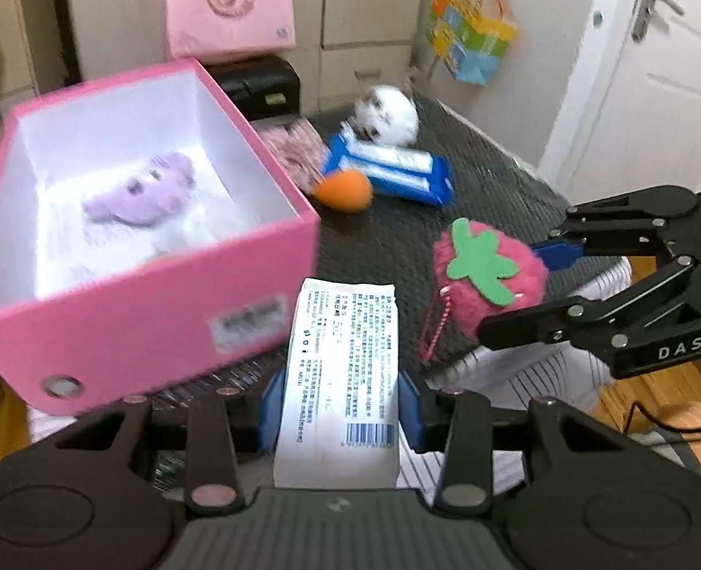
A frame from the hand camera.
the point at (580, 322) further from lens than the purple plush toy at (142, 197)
no
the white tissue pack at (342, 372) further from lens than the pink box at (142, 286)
no
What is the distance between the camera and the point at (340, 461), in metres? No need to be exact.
0.13 m
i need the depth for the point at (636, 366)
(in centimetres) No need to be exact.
14 cm
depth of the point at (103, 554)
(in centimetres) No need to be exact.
4 cm
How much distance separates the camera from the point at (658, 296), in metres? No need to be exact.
0.16 m
